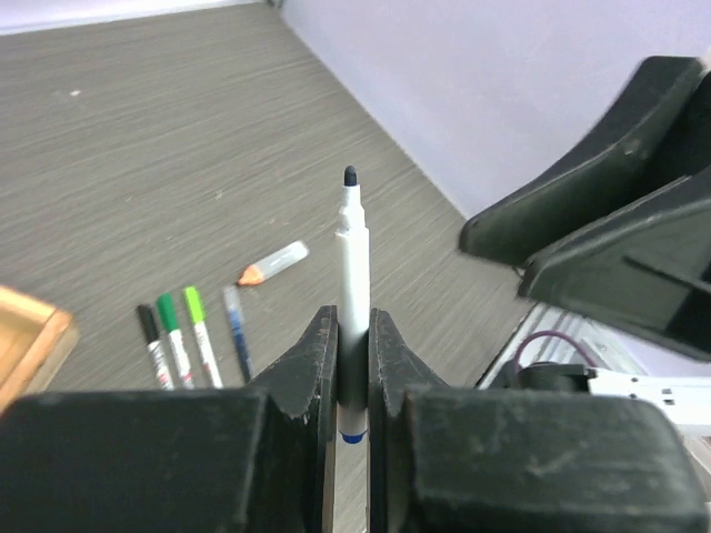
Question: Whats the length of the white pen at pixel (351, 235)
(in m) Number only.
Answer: 0.081

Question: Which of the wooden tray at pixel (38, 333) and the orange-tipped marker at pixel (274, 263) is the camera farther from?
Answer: orange-tipped marker

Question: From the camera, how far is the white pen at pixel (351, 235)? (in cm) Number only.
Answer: 11.3

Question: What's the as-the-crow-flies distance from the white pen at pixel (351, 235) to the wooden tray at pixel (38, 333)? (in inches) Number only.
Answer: 15.1

